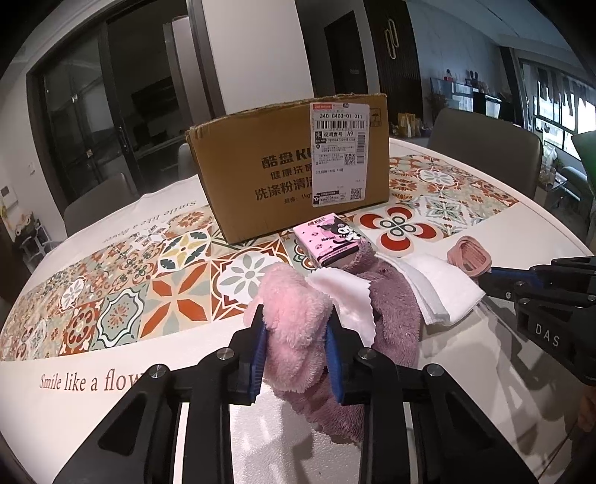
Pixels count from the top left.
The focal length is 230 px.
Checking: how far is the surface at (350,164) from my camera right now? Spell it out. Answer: twenty-five centimetres
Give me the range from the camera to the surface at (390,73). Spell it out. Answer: one hundred eighty centimetres
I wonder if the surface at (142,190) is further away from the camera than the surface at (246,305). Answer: yes
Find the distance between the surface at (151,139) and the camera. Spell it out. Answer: two hundred sixty-six centimetres
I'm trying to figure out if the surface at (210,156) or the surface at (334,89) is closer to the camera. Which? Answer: the surface at (210,156)
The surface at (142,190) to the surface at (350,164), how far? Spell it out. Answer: one hundred sixty-five centimetres
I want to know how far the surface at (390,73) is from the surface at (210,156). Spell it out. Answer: two hundred seventy-four centimetres
